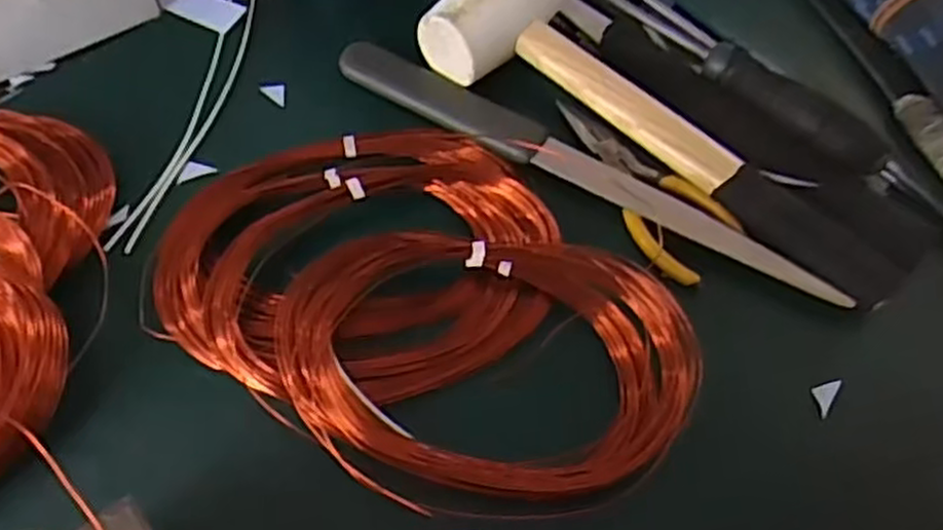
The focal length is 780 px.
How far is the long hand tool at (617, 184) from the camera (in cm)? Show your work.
Opposite edges: (341, 51), (858, 305)
True span parallel to the image plane ≈ 28.4 cm
Span in the image = √((858 − 341)² + (305 − 51)²) = 576 px
Distance from the camera = focal length × true span / span in the image = 780 × 28.4 / 576 = 38.5 cm
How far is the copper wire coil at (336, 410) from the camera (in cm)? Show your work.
Opposite edges: (277, 371), (702, 371)
True span parallel to the image plane ≈ 18.2 cm
Span in the image = 702 − 277 = 425 px
Distance from the camera = focal length × true span / span in the image = 780 × 18.2 / 425 = 33.4 cm
